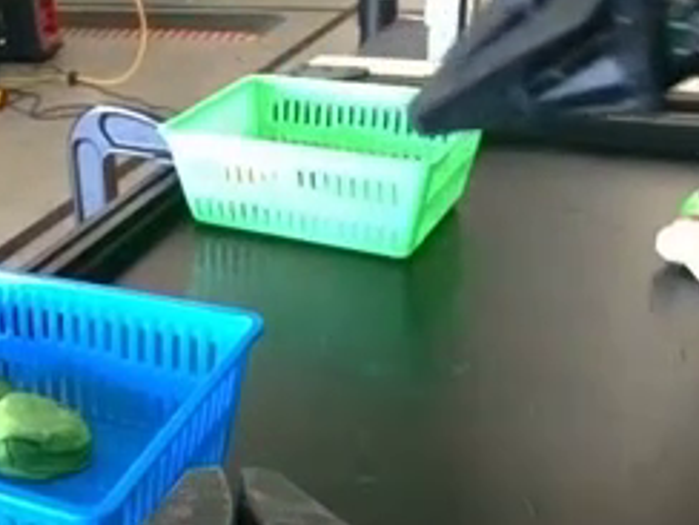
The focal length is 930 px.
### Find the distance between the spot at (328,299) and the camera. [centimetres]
44.7

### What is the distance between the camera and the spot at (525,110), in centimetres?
34.3

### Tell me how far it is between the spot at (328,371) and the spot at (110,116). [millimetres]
276

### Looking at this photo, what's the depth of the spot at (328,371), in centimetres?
38.9

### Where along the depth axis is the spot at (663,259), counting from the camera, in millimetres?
489

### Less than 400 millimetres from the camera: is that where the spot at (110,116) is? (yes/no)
no

